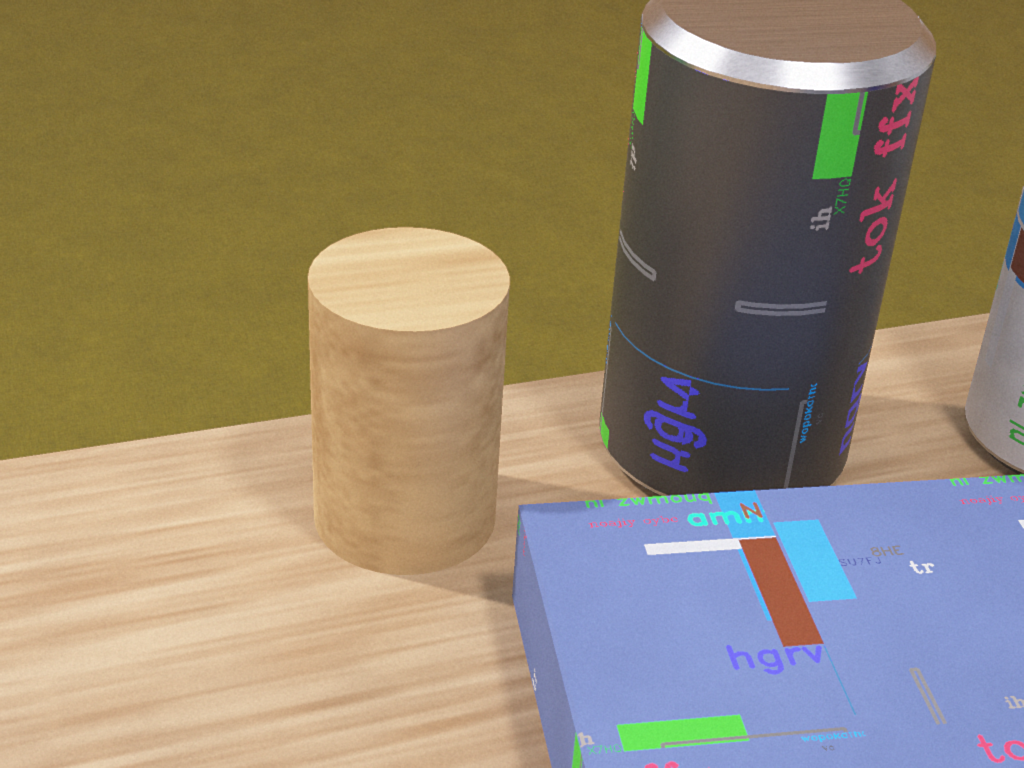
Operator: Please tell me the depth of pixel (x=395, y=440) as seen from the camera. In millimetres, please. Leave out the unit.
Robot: 349
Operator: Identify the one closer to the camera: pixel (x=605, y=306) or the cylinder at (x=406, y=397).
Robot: cylinder at (x=406, y=397)
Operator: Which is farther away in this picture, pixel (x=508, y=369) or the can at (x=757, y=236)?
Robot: pixel (x=508, y=369)
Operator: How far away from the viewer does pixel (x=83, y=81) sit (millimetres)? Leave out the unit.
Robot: 2402
